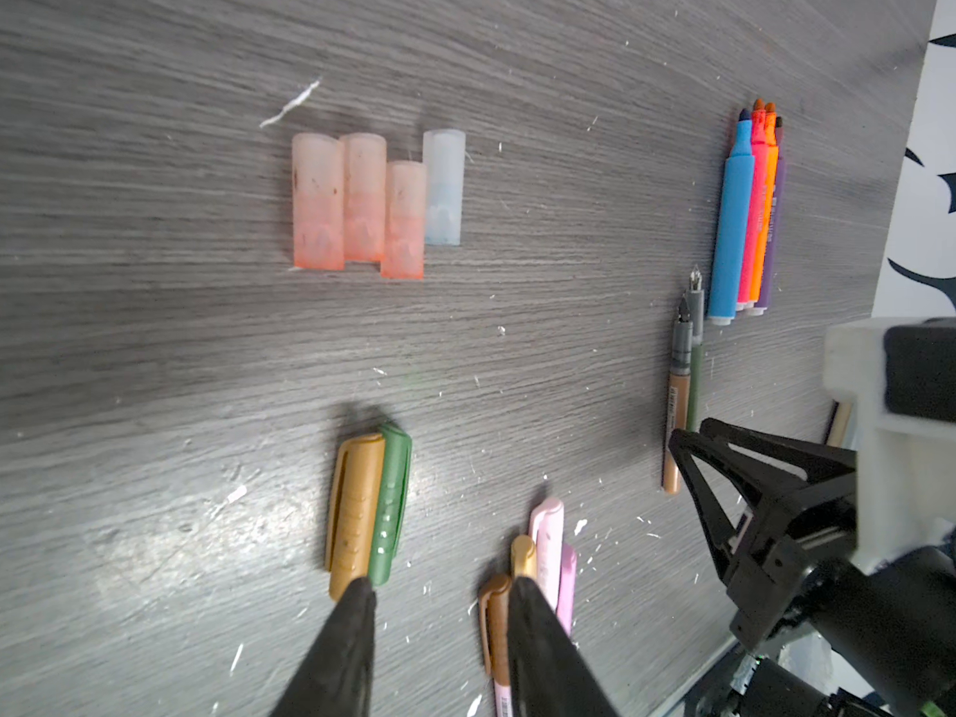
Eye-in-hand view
Question: Left or right: where is the green cap seen at [394, 482] relative to the jaws?
a) right b) left
Answer: b

Question: Do I correct left or right to get aligned with the pink cap seen at [317, 149]?
a) left b) right
Answer: a

Question: How far must the jaws travel forward to reach the level of the green cap seen at [394, 482]?
a) 6.3 centimeters b) 10.4 centimeters
Answer: a

Question: How far do I need to slide sideways to line up with the brown pen cap seen at [493, 595]?
a) right 2.9 centimeters b) left 2.9 centimeters
Answer: a

Question: If the end effector travels 20 centimeters straight along where it's pointed, does it stop short of the brown pen cap seen at [493, 595]?
a) No b) Yes
Answer: a

